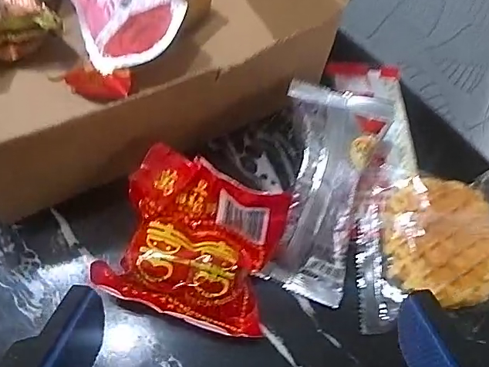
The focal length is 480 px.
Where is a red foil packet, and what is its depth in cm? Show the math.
Position in the image: (207, 230)
Endpoints: (171, 314), (224, 175)
Span in pixels = √((224 − 171)² + (314 − 175)²) = 149 px
True span ≈ 7.9 cm
Distance from the camera = focal length × true span ÷ span in pixels = 480 × 7.9 ÷ 149 = 25.4 cm
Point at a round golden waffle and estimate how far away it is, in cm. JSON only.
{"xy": [439, 227], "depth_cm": 26.7}
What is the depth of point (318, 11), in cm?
29.0
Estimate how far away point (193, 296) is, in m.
0.241
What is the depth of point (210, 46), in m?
0.346
